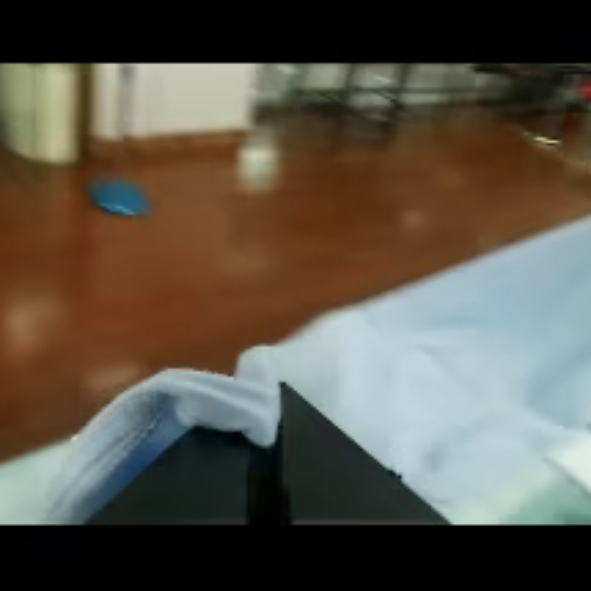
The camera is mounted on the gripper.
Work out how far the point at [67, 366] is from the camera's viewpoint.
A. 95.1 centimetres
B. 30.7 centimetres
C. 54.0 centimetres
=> A
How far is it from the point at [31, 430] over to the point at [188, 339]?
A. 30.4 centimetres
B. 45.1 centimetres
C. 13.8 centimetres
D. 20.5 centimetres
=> A
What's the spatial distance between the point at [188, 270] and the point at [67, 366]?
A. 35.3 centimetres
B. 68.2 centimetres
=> A
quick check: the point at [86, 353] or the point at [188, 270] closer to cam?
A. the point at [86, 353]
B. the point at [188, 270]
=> A
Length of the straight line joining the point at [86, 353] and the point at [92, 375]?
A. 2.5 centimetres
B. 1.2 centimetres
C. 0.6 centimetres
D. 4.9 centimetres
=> D
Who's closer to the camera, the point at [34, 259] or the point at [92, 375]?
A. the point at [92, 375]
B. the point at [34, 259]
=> A
